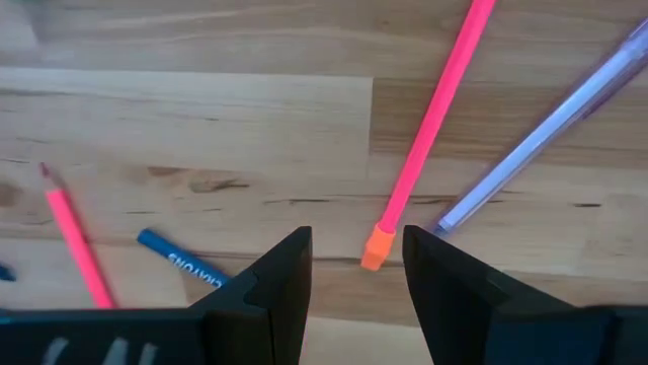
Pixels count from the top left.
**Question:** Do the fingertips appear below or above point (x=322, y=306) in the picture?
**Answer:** above

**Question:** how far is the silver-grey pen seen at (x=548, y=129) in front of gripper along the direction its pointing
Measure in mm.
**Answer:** 30 millimeters

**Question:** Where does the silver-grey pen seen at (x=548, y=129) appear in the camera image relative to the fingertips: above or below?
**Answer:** above

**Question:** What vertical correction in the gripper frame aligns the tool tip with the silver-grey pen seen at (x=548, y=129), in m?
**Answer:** 0.031 meters up

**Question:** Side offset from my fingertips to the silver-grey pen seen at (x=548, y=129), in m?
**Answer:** 0.073 meters right

